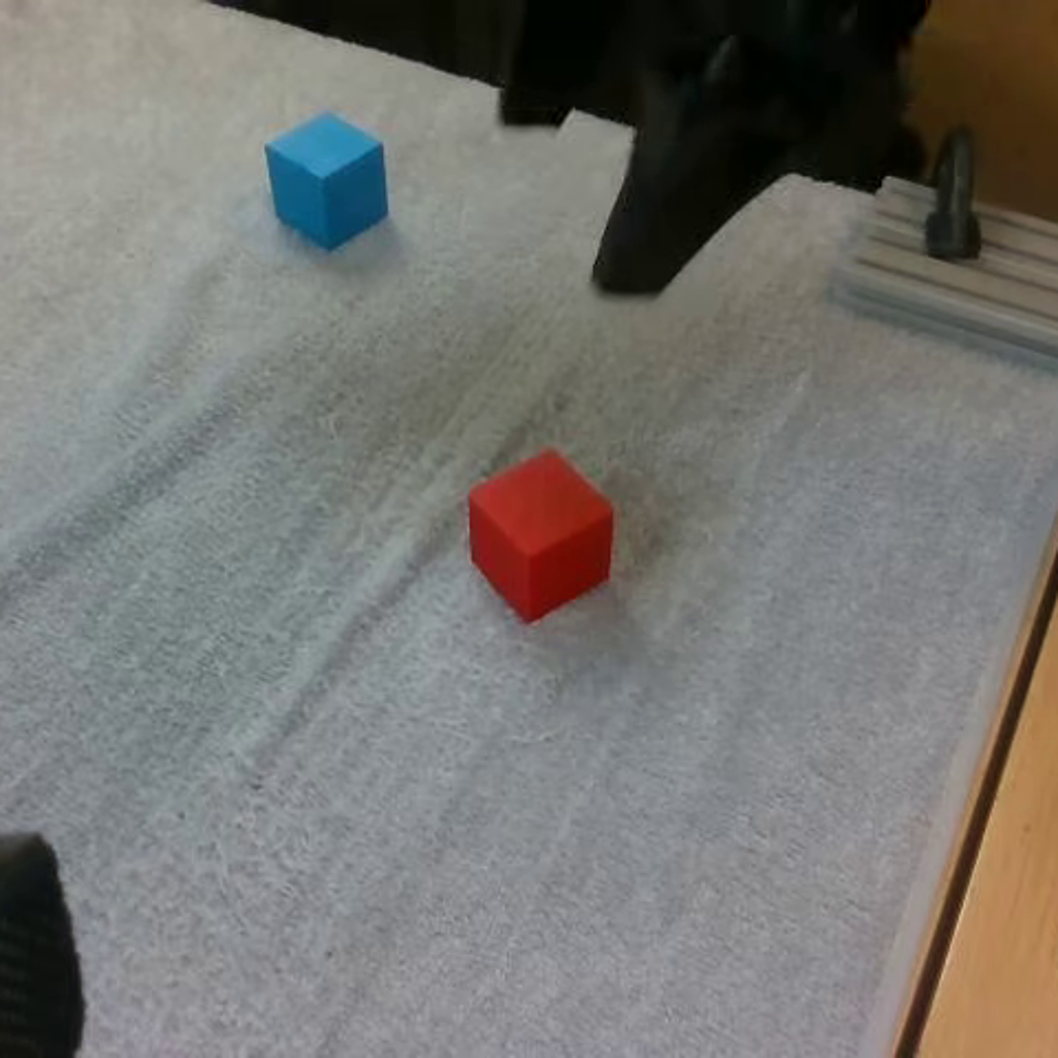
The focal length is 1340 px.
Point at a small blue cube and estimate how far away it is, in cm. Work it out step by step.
Pixel: (327, 179)
Edges: (301, 124), (356, 234)
Size in pixels = √((356 − 301)² + (234 − 124)²) = 123 px
Real size ≈ 6.1 cm
Depth = focal length × real size / size in pixels = 1340 × 6.1 / 123 = 66.5 cm
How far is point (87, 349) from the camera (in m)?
0.623
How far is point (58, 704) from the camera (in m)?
0.494
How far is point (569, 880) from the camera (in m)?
0.442
